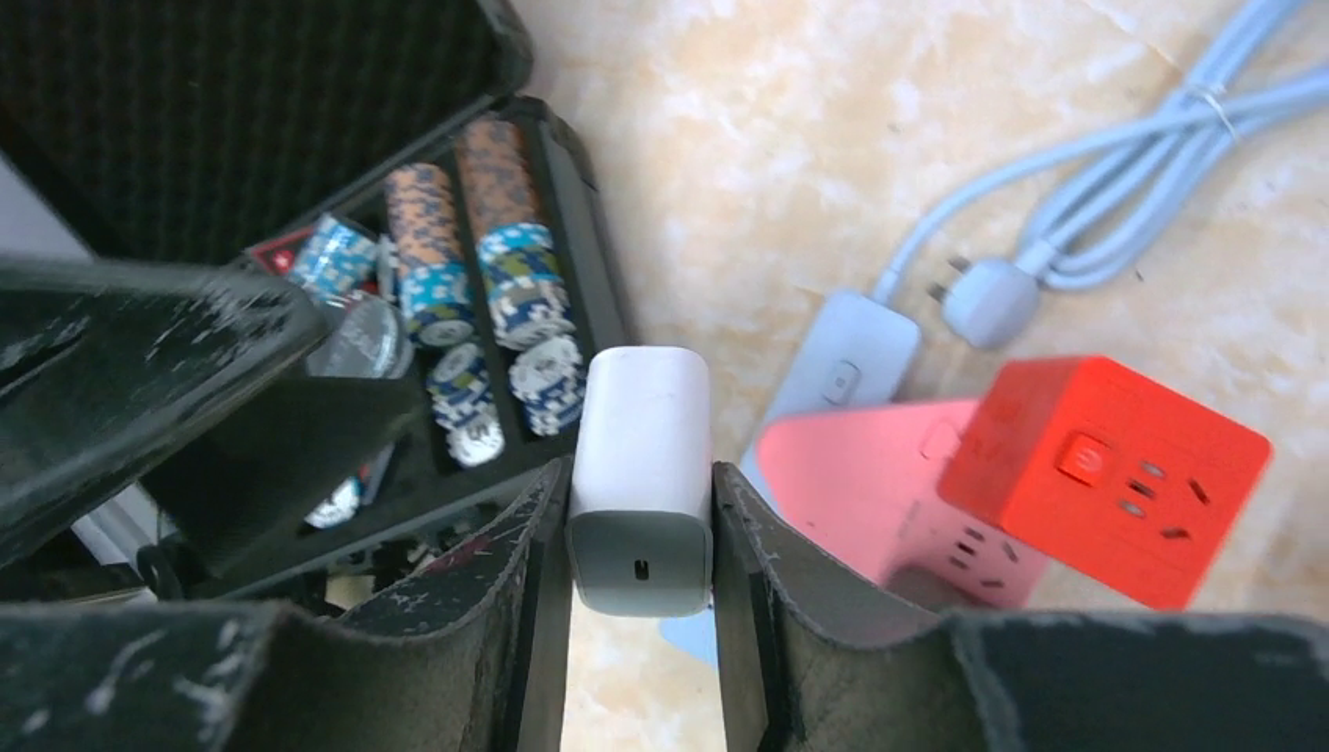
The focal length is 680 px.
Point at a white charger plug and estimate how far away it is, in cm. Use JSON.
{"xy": [638, 508], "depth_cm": 11.7}
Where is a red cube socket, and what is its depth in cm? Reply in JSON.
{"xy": [1100, 466], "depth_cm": 19.2}
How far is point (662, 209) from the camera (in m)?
0.383
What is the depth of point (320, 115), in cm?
40.4
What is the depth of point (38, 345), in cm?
10.4
